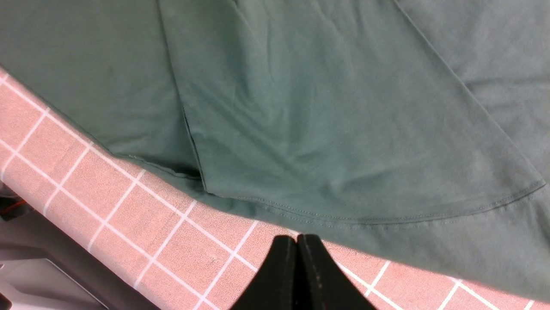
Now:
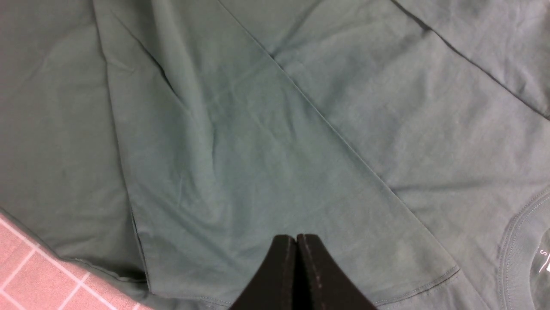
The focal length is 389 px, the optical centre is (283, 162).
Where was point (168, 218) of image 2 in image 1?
[221, 119]
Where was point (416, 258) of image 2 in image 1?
[495, 170]
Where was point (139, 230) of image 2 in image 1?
[192, 131]
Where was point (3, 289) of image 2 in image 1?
[62, 186]
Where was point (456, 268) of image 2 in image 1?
[542, 183]
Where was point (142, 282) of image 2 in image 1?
[198, 180]
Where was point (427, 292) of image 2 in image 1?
[505, 206]
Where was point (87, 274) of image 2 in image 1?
[141, 172]
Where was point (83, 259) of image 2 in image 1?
[137, 156]
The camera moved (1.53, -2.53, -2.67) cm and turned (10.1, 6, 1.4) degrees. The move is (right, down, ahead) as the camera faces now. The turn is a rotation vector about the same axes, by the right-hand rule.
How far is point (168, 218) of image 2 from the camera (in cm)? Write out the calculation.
Match in image 1: (221, 119)
Lens distortion: small
Without the rotation = (221, 119) rotated by (-10.1, -6, -1.4) degrees = (178, 190)
Parallax in y = 190 - 218 = -28 px
Pixels from centre = 190 - 162 = 28 px
Depth = (focal length × move down - pixels from centre × move ahead) / parallax = (389 × (-2.53) - 28 × (-2.67)) / (-28) = (-984.17 - (-74.76)) / (-28) = -909.41 / (-28) = 32.5 cm
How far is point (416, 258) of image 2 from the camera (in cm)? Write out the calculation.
Match in image 1: (495, 170)
Lens distortion: small
Without the rotation = (495, 170) rotated by (-10.1, -6, -1.4) degrees = (449, 233)
Parallax in x = 449 - 416 = 33 px
Pixels from centre = 449 - 283 = 166 px
Depth = (focal length × move right - pixels from centre × move ahead) / parallax = (389 × 1.53 - 166 × (-2.67)) / 33 = (595.17 - (-443.22)) / 33 = 1038.39 / 33 = 31.5 cm
